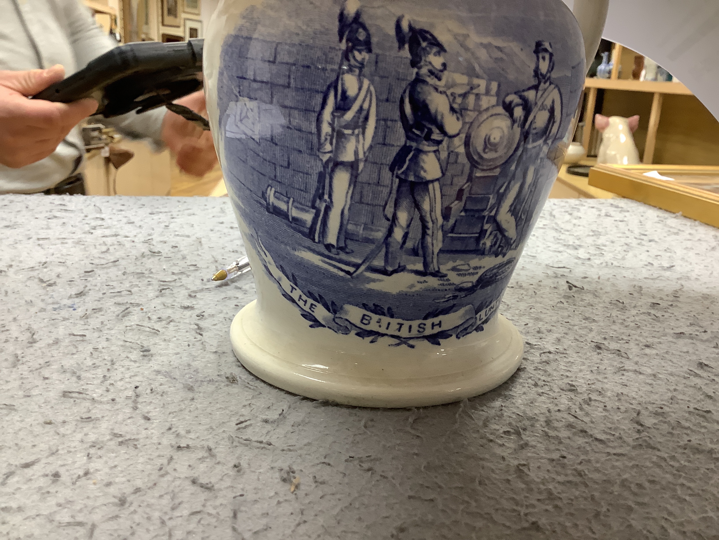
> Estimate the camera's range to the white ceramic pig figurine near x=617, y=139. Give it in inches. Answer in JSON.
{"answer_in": 81.4}
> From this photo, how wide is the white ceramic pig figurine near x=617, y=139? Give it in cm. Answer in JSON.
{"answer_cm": 9.2}
